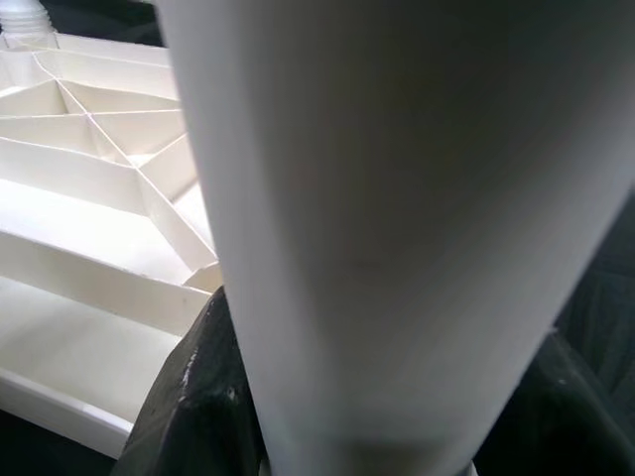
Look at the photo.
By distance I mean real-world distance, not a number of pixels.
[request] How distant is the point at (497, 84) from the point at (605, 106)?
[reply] The point at (497, 84) lies at a distance from the point at (605, 106) of about 12 mm.
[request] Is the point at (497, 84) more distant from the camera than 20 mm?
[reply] yes
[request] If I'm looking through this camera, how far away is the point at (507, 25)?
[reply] The z-distance from the camera to the point at (507, 25) is 37 mm.
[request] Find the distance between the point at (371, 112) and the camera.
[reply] In this image, the depth of the point at (371, 112) is roughly 41 mm.
